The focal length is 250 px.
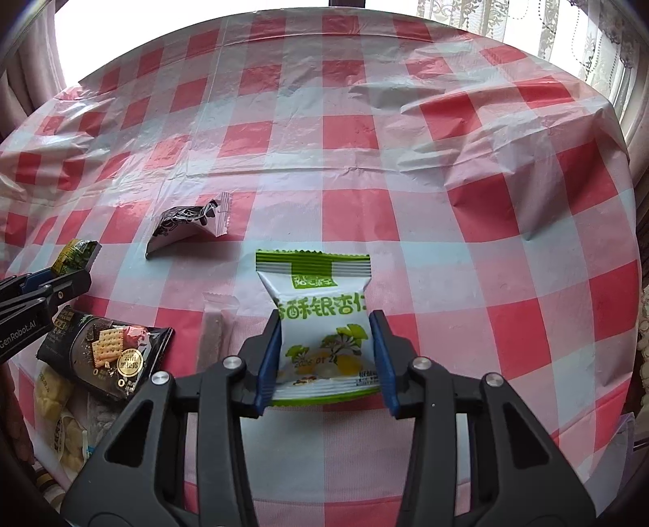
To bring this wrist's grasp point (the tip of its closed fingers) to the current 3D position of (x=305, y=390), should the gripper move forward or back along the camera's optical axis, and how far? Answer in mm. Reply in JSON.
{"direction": "back", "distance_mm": 40}

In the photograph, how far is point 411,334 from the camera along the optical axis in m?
0.134

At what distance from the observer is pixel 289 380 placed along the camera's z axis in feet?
0.301

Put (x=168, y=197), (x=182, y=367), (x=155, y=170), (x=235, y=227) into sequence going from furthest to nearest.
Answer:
(x=155, y=170) > (x=168, y=197) > (x=235, y=227) > (x=182, y=367)

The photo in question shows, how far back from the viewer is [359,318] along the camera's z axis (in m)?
0.105

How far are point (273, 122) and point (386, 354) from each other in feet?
0.849

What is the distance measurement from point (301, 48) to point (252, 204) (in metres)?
0.260

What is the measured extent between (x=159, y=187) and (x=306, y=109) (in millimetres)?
183

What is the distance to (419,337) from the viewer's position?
0.133 m

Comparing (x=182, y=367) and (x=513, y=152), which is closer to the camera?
(x=182, y=367)

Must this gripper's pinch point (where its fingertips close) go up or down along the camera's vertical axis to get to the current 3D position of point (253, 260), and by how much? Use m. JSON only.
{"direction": "up", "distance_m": 0.031}

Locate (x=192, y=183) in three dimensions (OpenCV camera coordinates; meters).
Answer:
(-0.133, -0.067, 0.210)

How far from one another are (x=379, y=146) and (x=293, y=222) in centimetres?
12.3

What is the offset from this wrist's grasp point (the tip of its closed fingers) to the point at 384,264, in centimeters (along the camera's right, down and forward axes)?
(3.6, -2.8, 3.2)

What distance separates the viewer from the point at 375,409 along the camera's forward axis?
110mm

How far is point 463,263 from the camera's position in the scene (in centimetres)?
16.3

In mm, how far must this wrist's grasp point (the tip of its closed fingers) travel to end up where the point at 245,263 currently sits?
71

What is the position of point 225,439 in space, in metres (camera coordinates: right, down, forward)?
(-0.026, 0.047, 0.045)

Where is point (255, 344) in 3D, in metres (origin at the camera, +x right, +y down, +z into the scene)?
(-0.028, 0.036, 0.089)

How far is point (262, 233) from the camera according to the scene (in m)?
0.175

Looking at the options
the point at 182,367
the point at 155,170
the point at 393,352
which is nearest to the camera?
the point at 393,352

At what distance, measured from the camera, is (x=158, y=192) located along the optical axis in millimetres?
204

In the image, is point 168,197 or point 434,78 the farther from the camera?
point 434,78

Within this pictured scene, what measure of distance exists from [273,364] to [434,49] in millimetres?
406

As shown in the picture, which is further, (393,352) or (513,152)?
(513,152)

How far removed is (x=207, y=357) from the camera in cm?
11.3

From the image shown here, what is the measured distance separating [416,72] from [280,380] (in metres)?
0.344
